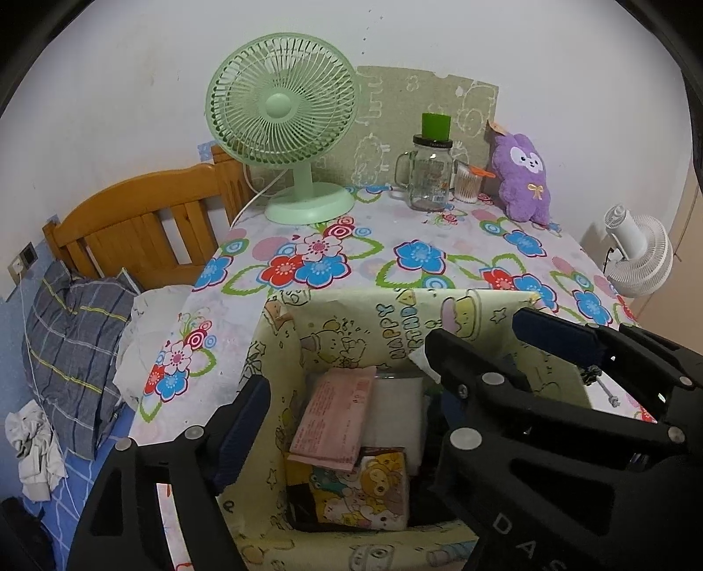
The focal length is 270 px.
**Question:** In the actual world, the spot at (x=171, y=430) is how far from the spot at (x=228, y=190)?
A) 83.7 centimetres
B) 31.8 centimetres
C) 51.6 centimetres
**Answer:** C

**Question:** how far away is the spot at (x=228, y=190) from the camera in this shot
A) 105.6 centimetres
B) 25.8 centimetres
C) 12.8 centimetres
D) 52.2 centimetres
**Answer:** D

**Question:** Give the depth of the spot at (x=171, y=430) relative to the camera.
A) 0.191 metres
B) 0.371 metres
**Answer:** A

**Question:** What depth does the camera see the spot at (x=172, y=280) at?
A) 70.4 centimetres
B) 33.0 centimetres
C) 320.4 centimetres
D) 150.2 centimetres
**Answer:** A

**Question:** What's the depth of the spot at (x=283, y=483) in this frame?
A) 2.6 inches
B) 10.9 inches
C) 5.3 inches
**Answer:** C

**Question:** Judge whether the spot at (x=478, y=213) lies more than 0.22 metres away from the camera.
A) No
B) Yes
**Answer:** B

